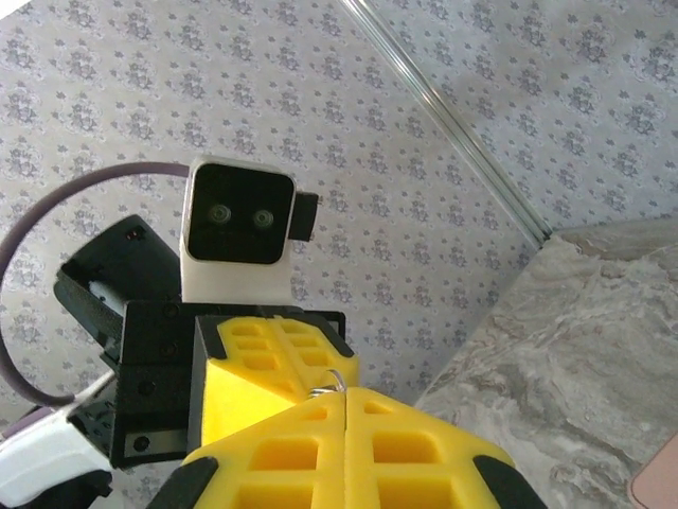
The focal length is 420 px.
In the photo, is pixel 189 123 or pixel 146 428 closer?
pixel 146 428

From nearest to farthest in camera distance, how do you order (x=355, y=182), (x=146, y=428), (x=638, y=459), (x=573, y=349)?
(x=146, y=428) → (x=638, y=459) → (x=573, y=349) → (x=355, y=182)

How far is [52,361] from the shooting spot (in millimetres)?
652

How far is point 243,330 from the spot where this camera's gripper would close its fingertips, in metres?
0.07

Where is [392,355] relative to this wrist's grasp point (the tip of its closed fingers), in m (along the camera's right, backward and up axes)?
(0.102, -0.729, -0.165)

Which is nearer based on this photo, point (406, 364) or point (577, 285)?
point (577, 285)

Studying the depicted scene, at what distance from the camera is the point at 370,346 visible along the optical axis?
80.9cm

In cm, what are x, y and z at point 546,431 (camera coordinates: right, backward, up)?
(25.5, -50.9, -21.9)

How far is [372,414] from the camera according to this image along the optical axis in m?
0.08

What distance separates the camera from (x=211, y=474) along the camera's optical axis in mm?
60

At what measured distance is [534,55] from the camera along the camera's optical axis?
2.112ft

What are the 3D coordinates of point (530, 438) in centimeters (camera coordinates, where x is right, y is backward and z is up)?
(23.9, -51.7, -23.1)

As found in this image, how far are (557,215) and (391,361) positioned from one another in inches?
18.09

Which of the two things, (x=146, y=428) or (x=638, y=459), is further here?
(x=638, y=459)

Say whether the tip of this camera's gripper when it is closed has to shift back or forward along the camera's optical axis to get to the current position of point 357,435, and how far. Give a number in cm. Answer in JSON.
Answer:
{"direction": "back", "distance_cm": 2.3}

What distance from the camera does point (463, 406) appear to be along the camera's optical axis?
2.136 feet

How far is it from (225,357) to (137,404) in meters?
0.07

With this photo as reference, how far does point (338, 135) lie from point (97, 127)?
1.373 ft

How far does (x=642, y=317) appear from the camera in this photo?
53.7 cm

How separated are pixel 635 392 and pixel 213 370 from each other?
52.2 centimetres

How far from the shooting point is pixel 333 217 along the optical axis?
0.80m

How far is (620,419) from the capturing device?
453 mm

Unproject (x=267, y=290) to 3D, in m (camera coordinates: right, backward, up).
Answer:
(-0.034, -0.191, -0.016)

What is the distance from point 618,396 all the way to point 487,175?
533mm

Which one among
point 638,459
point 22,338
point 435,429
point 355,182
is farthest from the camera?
point 355,182

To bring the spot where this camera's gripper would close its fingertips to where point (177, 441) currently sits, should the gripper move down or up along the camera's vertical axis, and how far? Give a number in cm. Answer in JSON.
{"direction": "down", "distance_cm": 4.2}

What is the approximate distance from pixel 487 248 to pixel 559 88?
1.157 ft
